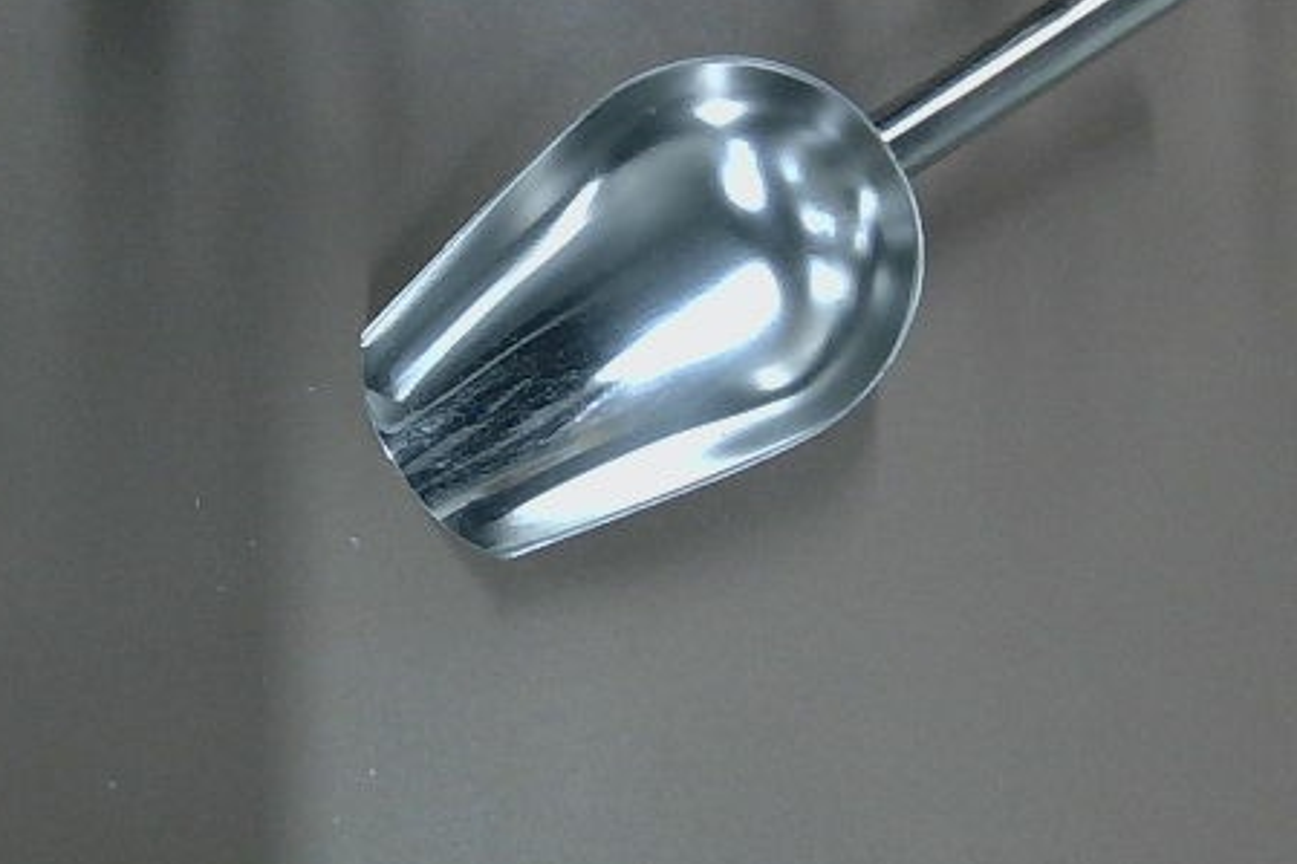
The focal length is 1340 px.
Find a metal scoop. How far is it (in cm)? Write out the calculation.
Location: (686, 287)
Endpoints: (690, 62), (914, 304)
Apparent size = sqrt((914 - 690)^2 + (304 - 62)^2) = 330 px
Real size: about 8.1 cm
Distance from the camera = focal length * real size / apparent size = 1340 * 8.1 / 330 = 32.9 cm
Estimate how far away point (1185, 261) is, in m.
0.36
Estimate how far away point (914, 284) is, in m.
0.32
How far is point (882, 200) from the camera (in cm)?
32.5
